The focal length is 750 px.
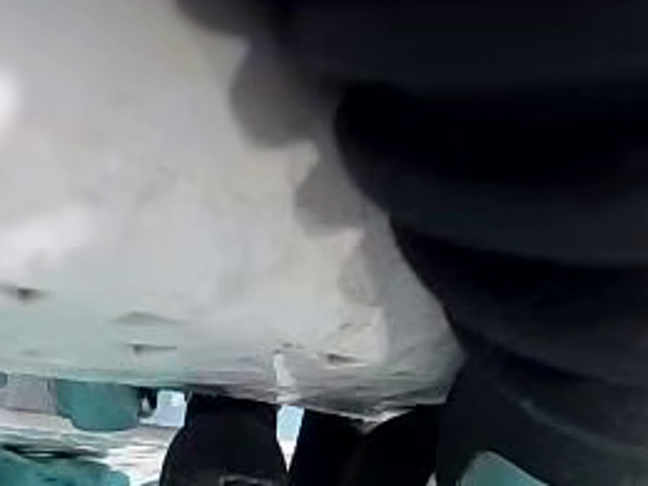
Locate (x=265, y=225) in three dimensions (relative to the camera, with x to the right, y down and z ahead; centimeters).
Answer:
(-0.5, -0.1, 6.6)

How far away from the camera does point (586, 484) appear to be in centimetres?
7.9

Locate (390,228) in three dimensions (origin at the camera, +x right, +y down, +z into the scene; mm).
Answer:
(6, -1, 70)

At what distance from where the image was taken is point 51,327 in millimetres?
72

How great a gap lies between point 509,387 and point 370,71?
0.118 feet

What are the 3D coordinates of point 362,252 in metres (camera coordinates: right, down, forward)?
(0.004, 0.001, 0.074)

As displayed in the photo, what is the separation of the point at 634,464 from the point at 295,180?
4.4cm

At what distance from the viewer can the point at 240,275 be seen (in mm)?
69

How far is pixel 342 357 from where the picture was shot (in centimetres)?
8.7

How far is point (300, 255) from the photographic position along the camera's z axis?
0.07m

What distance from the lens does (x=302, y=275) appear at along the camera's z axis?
2.85 inches

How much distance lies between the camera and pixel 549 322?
2.44 inches

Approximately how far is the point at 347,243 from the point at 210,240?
14 millimetres

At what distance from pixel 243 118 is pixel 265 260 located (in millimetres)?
14

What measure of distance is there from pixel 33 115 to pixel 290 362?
49 mm

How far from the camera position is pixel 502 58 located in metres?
0.05

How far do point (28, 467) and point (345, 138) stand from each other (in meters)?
0.12

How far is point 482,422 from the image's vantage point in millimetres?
86
